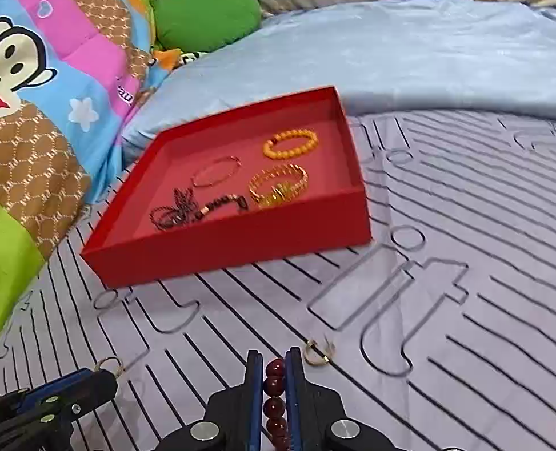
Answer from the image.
point-to-point distance pixel [162, 192]–pixel [36, 206] (centimeters) = 18
proximity winner pixel [162, 192] vs pixel [206, 355] = pixel [206, 355]
which nearer pixel [263, 279] vs pixel [504, 80] = pixel [263, 279]
pixel [400, 318] camera depth (centimeters) = 20
lens-to-pixel [36, 206] distance (centimeters) = 39
depth to pixel [210, 36] (centimeters) = 94
